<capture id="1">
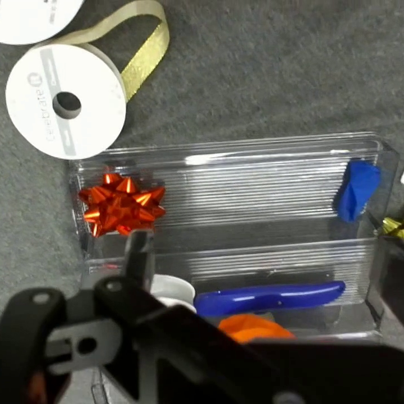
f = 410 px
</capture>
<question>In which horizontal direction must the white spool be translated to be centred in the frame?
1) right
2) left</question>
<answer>1)</answer>
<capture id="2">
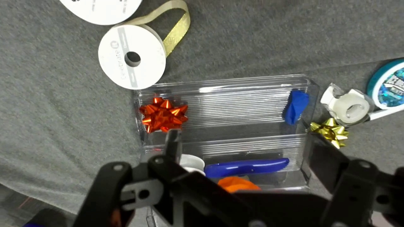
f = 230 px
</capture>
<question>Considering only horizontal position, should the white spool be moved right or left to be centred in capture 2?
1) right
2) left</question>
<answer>1)</answer>
